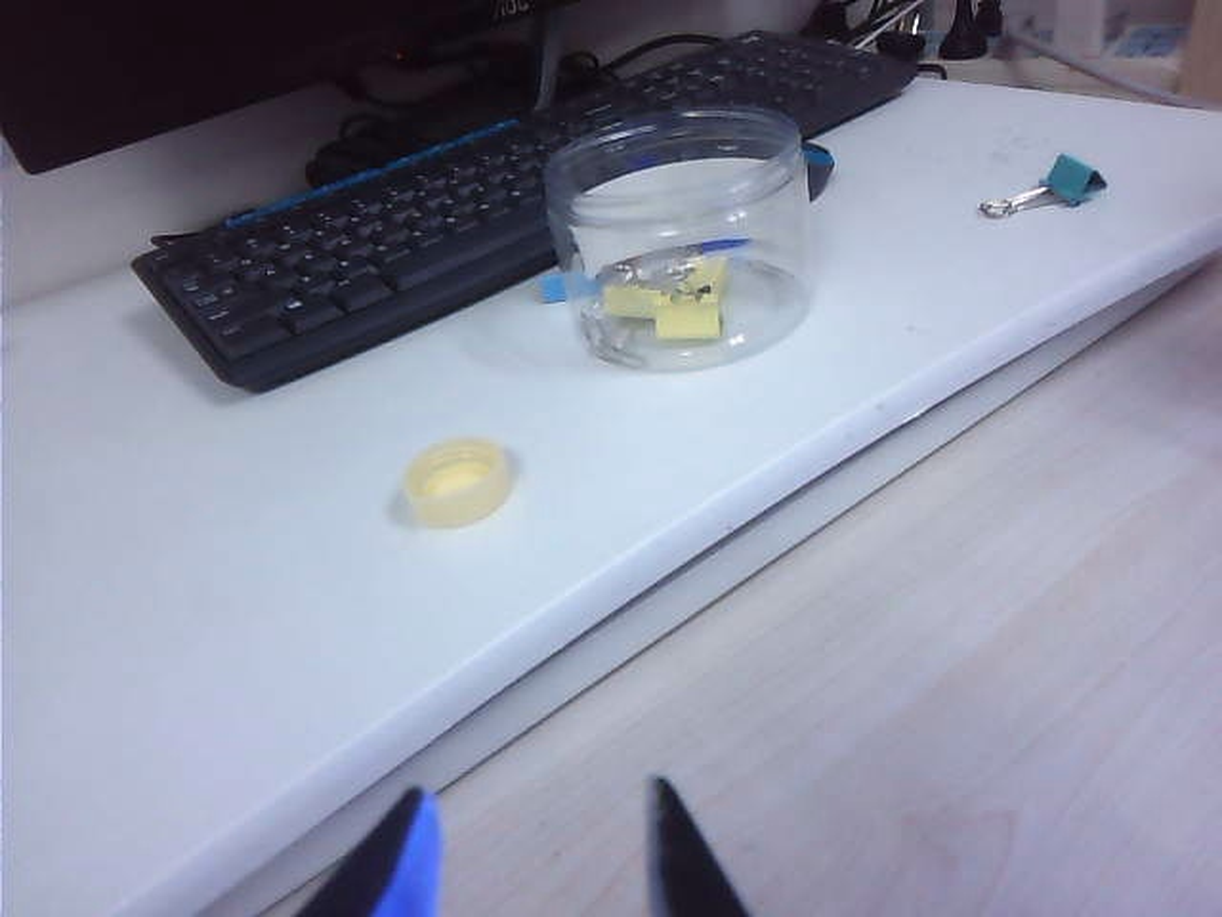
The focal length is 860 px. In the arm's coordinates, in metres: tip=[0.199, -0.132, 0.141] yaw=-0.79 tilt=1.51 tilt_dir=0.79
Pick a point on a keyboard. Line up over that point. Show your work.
Keyboard: at (478, 213)
Going straight down, the gripper lands: below the picture
Gap right in the picture: about -0.075 m
Gap up in the picture: about 0.372 m
Picture right, in the arm's axes = (cos(yaw), sin(yaw)) = (cos(-0.79), sin(-0.79)) = (0.704, -0.710)
Picture up, in the arm's axes = (-sin(yaw), cos(yaw)) = (0.710, 0.704)
Move = gap right * picture right + gap up * picture up = -0.075 * (0.704, -0.710) + 0.372 * (0.710, 0.704) = (0.211, 0.315) m
New position = tip + move = (0.199, -0.132) + (0.211, 0.315) = (0.410, 0.183) m
Distance to move = sqrt(0.211^2 + 0.315^2) = 0.379 m
Lined up before moving (within 0.02 m)? 0.379 >= 0.02, so no
